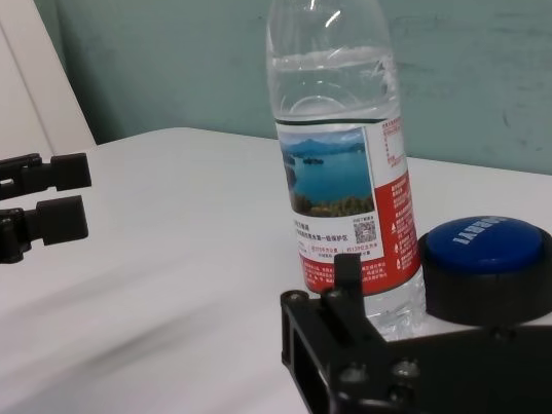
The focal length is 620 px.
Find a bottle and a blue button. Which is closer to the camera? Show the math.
Bottle: pixel (332, 74), depth ≈ 28.2 cm
Blue button: pixel (473, 245), depth ≈ 34.5 cm
Depths: 28.2 < 34.5
Closer to the camera: bottle
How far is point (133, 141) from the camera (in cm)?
96.6
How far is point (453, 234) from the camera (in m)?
0.36
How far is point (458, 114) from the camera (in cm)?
60.8
